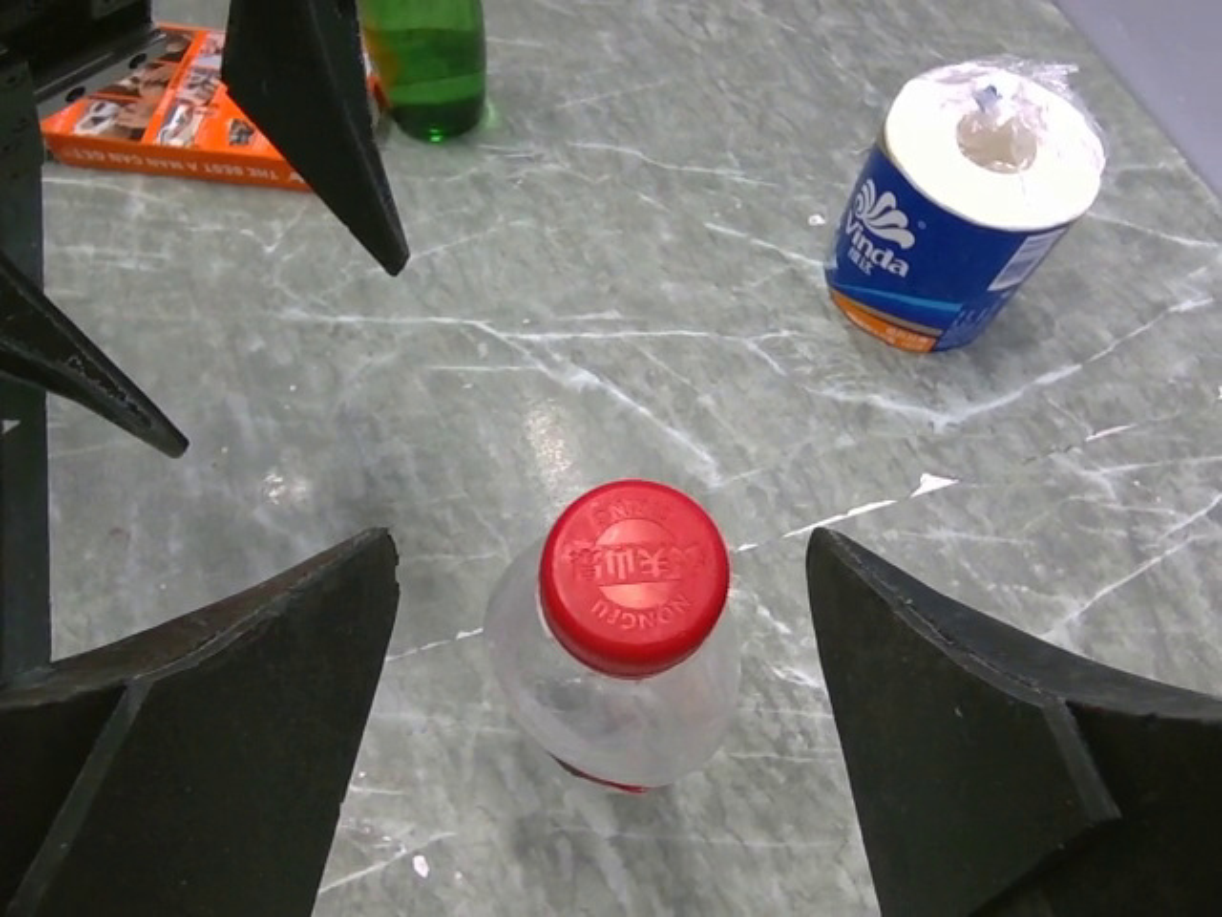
### What's the grasp width for the red cap, in cm? Tell me briefly.
About 3.1 cm.

### Camera distance of the red cap, in cm? Tell me briefly.
Somewhere near 12.0 cm.

